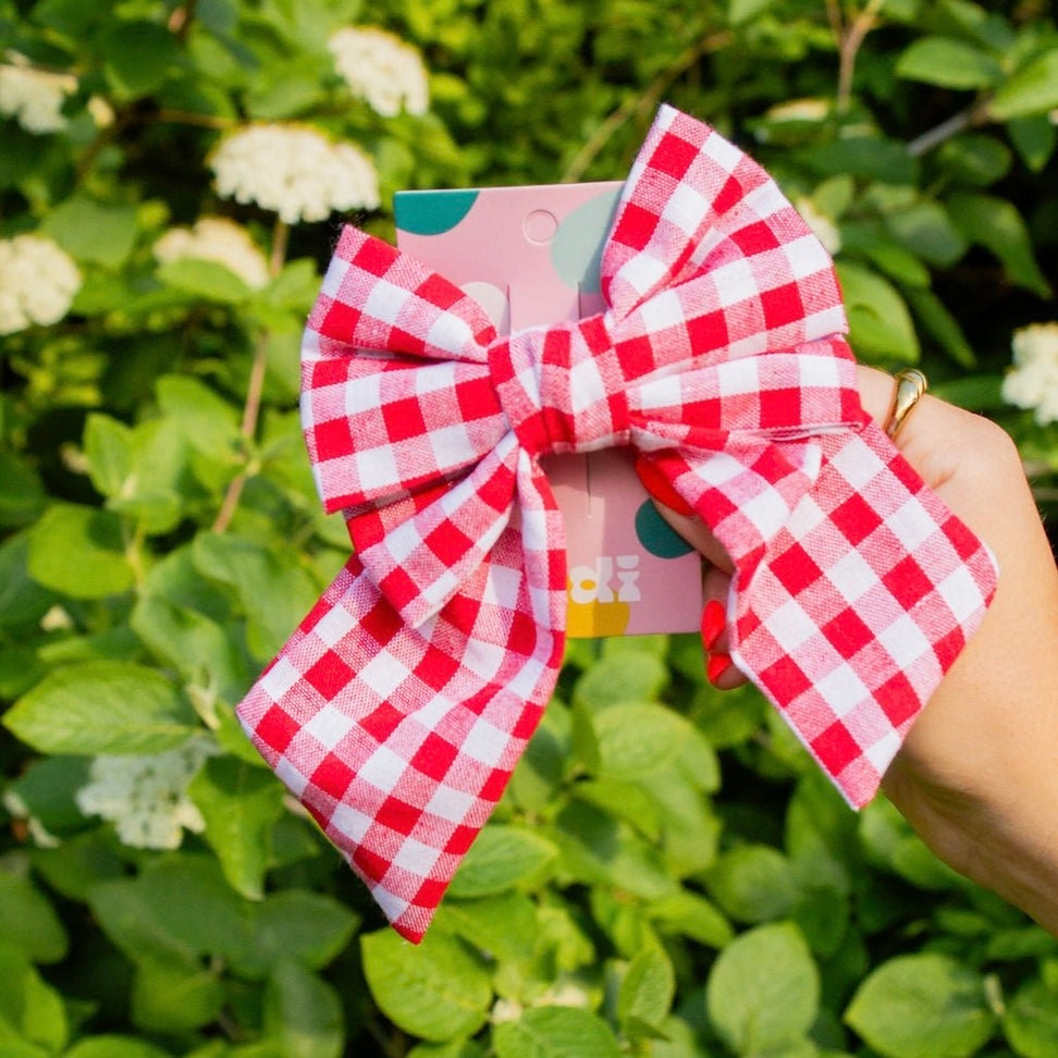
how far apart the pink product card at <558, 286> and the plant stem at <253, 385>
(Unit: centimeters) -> 24.8 centimeters
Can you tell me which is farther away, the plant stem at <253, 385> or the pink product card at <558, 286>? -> the plant stem
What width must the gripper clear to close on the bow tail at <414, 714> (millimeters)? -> 64 millimeters
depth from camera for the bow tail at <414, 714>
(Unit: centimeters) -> 40.0 centimeters
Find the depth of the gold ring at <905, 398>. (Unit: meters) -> 0.433 meters
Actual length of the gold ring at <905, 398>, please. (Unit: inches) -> 0.8 inches
